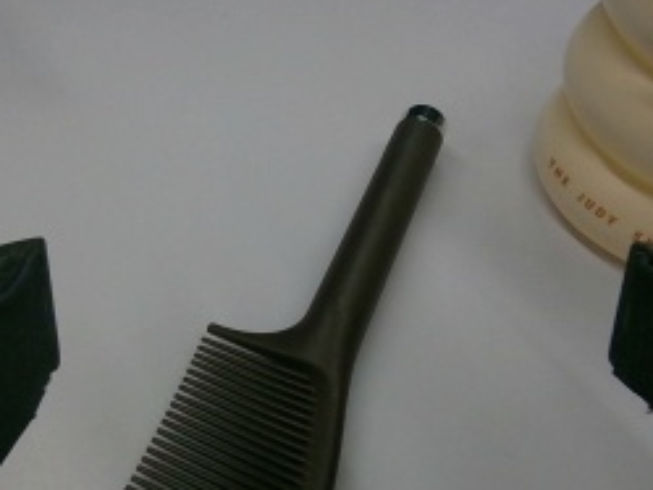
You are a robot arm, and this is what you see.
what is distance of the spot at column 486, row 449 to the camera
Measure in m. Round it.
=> ~0.16 m
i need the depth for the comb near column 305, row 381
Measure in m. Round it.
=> ~0.16 m
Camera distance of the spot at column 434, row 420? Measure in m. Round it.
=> ~0.17 m
